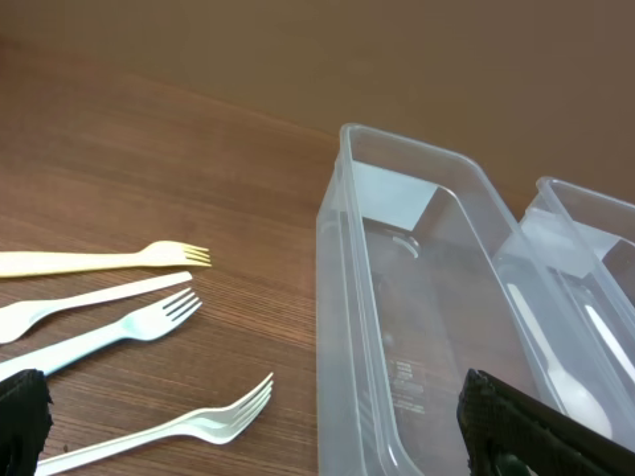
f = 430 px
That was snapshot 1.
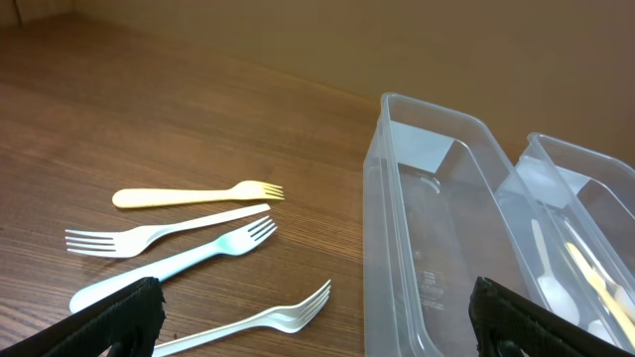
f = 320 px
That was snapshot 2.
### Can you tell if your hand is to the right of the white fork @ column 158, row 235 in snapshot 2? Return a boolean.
true

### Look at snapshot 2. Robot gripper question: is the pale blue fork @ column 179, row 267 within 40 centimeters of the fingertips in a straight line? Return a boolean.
true

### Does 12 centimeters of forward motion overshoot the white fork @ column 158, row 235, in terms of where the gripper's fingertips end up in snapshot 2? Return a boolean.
false

